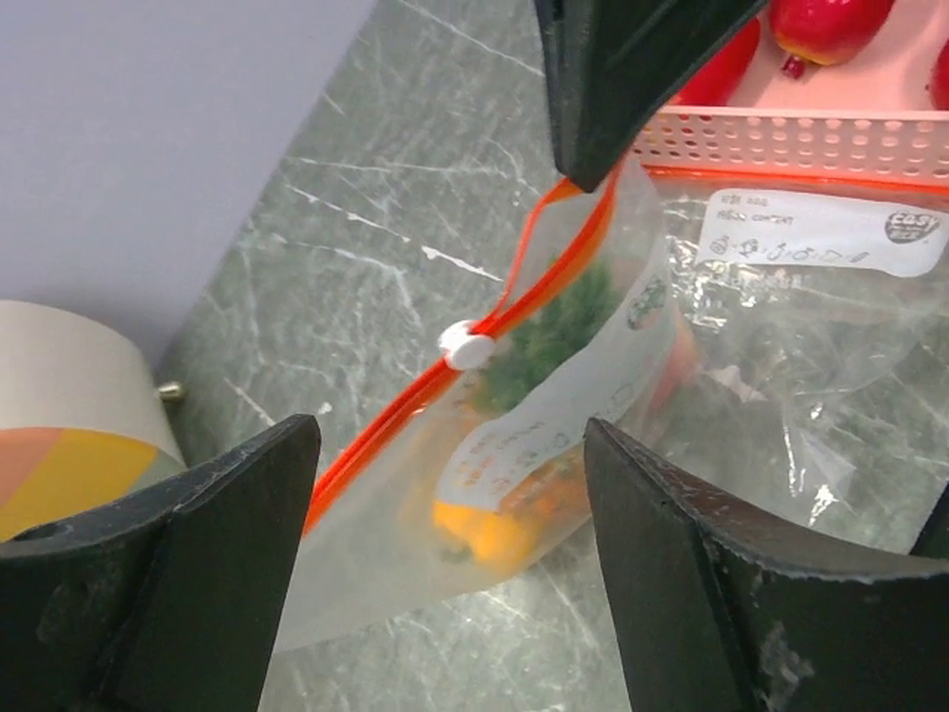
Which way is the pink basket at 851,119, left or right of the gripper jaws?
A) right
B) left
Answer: A)
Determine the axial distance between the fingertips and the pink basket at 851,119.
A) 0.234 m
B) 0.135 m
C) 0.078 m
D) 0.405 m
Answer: A)
